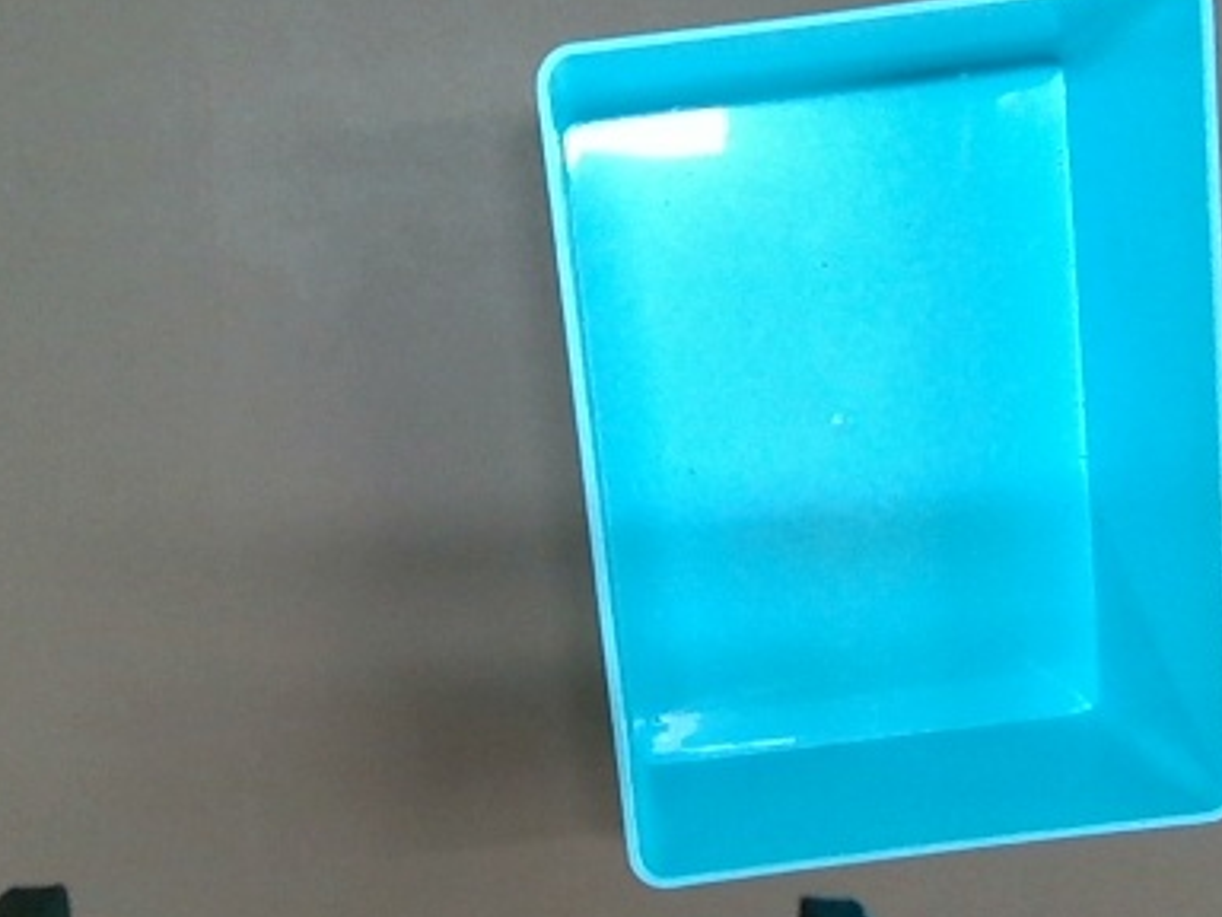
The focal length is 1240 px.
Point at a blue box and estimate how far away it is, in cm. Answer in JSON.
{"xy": [889, 253], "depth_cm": 54.5}
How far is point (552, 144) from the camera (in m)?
0.447
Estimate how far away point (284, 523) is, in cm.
56.3
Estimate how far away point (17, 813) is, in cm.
58.4
